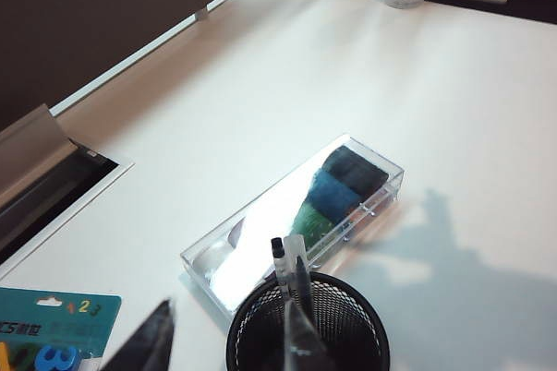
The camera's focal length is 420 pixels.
Looking down from my wrist, is the pen container at <354, 334> off to my left? Return JSON. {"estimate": false}
Specify the displacement of the fingertips to the teal number card at <41, 329>, resolved along the gripper's left-right, up-down and forward-back axes. Answer in inches. Return JSON. Positive means right and up and forward. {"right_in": -7.2, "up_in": -8.8, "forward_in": 6.6}
Robot self-check: advance 2.6in in gripper direction; still short of the pen container at <354, 334>? Return JSON. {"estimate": true}
Looking at this wrist-camera photo, should the end effector go up or down to be pointed right at the pen container at <354, 334>? Return JSON. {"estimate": "down"}
